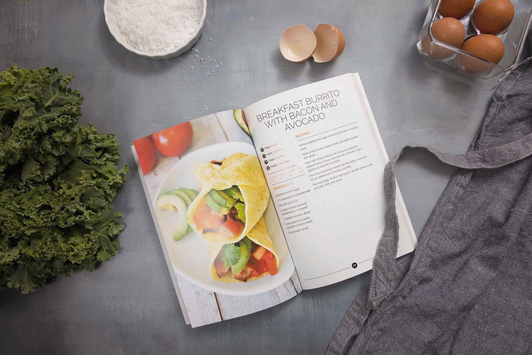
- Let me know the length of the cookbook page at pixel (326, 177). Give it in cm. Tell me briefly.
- I'd put the cookbook page at pixel (326, 177) at 24.1 cm.
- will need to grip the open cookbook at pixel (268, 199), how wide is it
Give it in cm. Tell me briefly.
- Looks like 29.7 cm.
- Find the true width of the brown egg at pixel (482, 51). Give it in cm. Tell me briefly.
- Roughly 4.1 cm.
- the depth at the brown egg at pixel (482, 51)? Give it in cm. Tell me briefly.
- That's 40.3 cm.
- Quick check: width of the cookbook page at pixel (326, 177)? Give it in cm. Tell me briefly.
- My estimate is 14.8 cm.
